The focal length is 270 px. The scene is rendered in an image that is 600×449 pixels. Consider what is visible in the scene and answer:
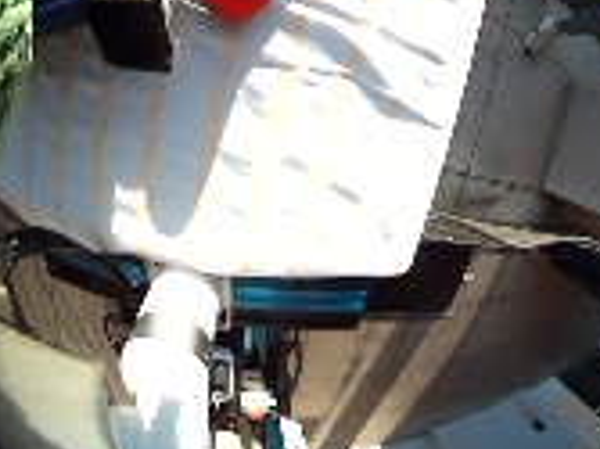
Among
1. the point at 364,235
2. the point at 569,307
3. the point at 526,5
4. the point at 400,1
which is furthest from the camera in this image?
the point at 569,307

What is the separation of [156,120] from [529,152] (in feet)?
5.423

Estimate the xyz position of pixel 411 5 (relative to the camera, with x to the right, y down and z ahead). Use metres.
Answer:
(0.112, -0.243, 0.216)

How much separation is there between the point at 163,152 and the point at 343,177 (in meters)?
0.199

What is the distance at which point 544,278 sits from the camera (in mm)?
1576

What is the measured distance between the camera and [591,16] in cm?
44.5

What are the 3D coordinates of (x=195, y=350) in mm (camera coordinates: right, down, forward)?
(-115, 136, 285)

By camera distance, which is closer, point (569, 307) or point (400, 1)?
point (400, 1)

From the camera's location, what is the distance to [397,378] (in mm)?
1811

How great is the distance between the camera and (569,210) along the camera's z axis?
115.6 cm

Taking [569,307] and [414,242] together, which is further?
[569,307]

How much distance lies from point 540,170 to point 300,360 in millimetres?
1593

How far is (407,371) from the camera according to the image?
1.785 metres

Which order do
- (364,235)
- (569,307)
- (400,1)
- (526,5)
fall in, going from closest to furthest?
(400,1)
(364,235)
(526,5)
(569,307)

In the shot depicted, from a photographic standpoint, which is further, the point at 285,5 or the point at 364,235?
the point at 364,235

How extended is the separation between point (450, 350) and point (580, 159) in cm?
156.6

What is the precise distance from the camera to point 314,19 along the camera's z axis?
0.225 m

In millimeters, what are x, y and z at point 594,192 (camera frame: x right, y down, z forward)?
(1498, -45, 859)

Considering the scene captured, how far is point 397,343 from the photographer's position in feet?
5.291

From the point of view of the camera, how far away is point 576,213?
43.39 inches

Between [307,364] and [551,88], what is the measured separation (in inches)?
85.48

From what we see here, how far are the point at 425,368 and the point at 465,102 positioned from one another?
1838 mm

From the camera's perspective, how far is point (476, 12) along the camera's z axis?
21.6 centimetres
